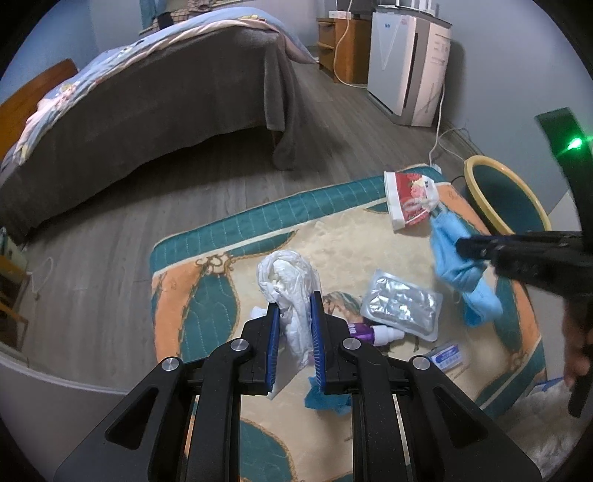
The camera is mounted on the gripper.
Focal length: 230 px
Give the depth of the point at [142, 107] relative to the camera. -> 48.7 centimeters
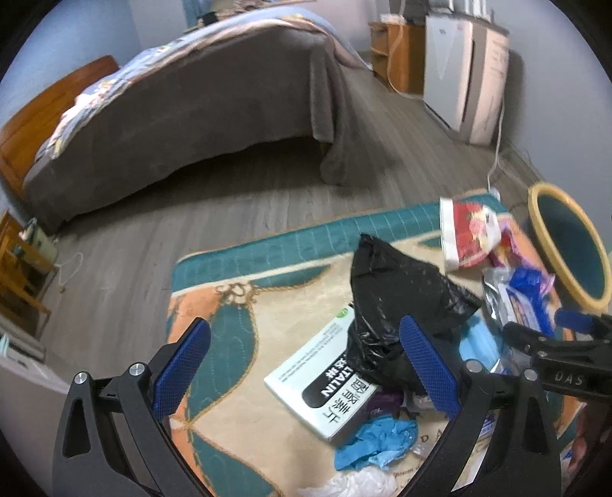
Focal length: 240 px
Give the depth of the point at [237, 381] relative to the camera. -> 20.6 centimeters
